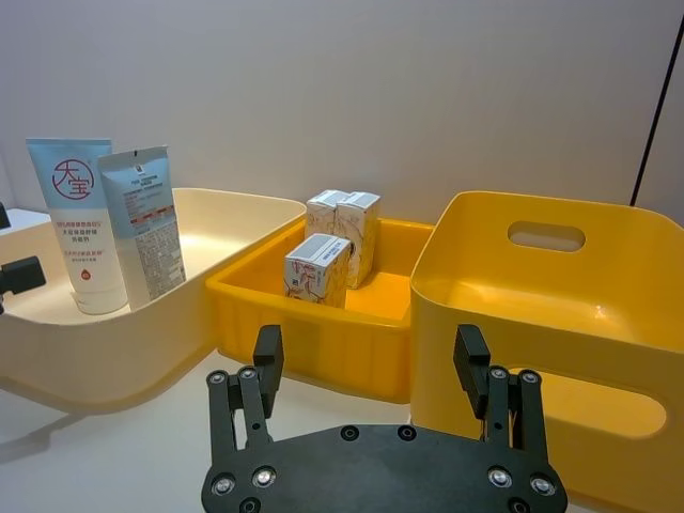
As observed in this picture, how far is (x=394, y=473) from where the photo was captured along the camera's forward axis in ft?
0.362

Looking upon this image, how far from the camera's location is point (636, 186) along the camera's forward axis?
428 millimetres

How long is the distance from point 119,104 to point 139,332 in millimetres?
469

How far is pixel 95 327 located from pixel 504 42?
0.447 meters

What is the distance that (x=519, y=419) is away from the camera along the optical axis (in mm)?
132

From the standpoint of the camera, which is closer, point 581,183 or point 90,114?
point 581,183

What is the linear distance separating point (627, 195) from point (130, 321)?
0.478 m

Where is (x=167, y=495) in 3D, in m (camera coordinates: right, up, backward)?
(-0.108, -0.146, -0.253)

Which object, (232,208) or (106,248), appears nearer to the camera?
(106,248)

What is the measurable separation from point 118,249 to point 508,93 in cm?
40.4

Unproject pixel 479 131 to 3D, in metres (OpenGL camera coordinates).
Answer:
(0.149, 0.138, -0.462)

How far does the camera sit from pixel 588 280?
1.524ft

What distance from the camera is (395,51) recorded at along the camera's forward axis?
46.3 cm

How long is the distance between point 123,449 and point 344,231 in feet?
0.950

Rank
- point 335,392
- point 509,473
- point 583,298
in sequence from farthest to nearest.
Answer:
point 583,298
point 335,392
point 509,473

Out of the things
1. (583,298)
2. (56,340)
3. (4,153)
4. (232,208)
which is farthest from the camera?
(4,153)

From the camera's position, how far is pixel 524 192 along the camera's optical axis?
46.7 centimetres

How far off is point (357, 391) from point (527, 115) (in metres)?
0.331

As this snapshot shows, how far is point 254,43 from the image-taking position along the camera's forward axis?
0.517 meters

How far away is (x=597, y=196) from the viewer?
442mm

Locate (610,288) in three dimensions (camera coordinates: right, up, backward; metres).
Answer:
(0.292, -0.035, -0.455)

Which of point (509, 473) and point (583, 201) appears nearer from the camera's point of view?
point (509, 473)

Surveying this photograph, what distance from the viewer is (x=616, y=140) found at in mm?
419
